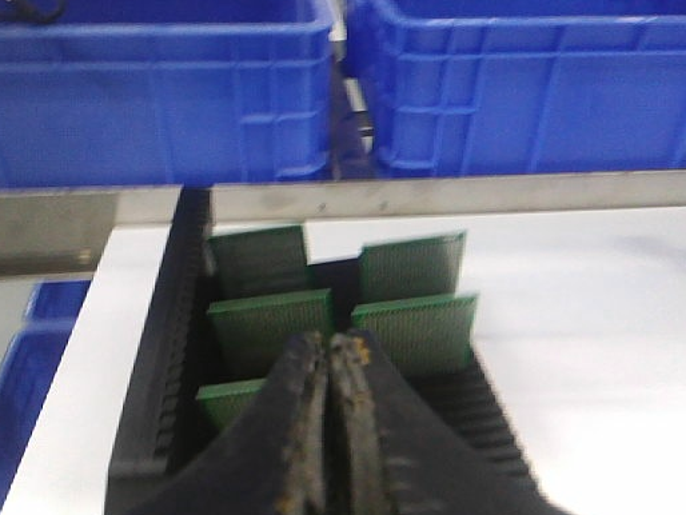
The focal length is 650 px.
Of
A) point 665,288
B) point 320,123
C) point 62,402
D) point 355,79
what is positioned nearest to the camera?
point 62,402

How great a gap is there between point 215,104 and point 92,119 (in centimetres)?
10.0

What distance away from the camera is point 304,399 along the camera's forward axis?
9.9cm

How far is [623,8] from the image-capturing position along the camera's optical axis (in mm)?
843

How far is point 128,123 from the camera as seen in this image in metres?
0.531

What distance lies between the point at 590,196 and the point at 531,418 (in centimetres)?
30.2

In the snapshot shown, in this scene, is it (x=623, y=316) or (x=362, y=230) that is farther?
(x=362, y=230)

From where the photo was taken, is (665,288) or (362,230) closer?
(665,288)

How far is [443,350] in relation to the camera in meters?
0.355

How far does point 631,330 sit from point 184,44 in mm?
387

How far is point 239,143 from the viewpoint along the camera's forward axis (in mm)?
555

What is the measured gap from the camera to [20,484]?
341mm

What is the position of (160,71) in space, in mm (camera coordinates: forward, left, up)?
(504, 142, 146)

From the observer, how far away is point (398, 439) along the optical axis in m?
0.082

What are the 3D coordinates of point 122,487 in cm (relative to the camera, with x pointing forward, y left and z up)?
(22.9, 7.6, -7.9)

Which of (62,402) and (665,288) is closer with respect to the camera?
(62,402)

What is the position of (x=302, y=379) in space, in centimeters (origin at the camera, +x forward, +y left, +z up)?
(10.3, 0.6, -1.9)

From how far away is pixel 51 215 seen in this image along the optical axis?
0.564m

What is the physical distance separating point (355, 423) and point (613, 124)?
572mm

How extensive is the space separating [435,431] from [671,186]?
625mm

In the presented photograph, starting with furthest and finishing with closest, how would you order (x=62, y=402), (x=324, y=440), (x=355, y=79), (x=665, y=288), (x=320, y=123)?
(x=355, y=79) → (x=320, y=123) → (x=665, y=288) → (x=62, y=402) → (x=324, y=440)

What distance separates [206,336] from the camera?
1.083 feet

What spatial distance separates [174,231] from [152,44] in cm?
19.2
